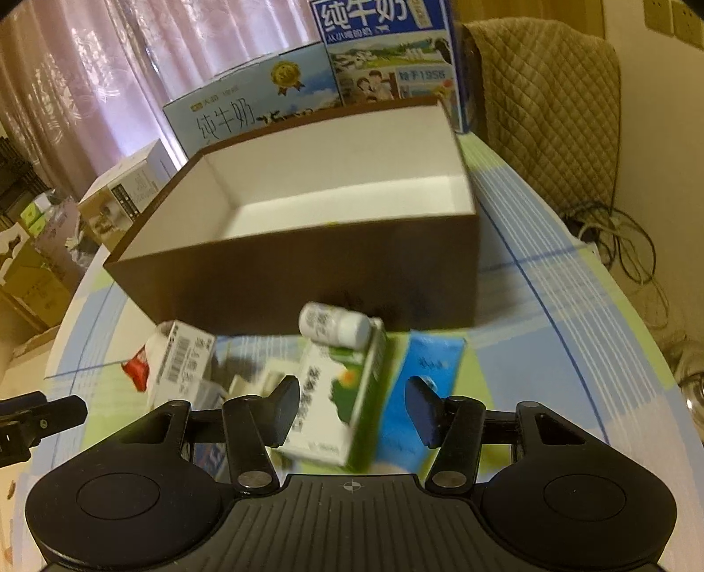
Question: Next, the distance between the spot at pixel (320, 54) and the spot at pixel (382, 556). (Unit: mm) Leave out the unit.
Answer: 553

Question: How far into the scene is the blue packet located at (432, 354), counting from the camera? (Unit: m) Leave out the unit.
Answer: 0.249

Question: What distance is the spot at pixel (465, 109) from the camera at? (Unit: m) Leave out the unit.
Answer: 0.461

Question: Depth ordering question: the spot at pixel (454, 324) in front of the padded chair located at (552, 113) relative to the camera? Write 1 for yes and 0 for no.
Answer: 1

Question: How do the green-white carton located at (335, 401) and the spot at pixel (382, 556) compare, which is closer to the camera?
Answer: spot at pixel (382, 556)

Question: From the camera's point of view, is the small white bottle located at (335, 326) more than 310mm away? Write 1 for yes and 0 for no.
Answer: 0

